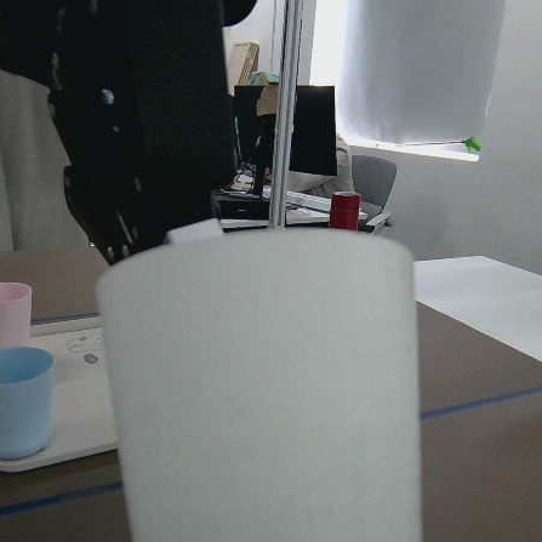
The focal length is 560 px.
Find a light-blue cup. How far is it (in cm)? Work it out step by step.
Location: (20, 369)
Edges: (4, 348), (30, 453)
Apparent size = √((30 − 4)² + (453 − 348)²) = 108 px
Physical size ≈ 9.9 cm
Distance = focal length × physical size ÷ apparent size = 560 × 9.9 ÷ 108 = 51.3 cm
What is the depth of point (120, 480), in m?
0.492
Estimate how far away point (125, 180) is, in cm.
20.2
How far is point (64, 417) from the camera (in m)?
0.580
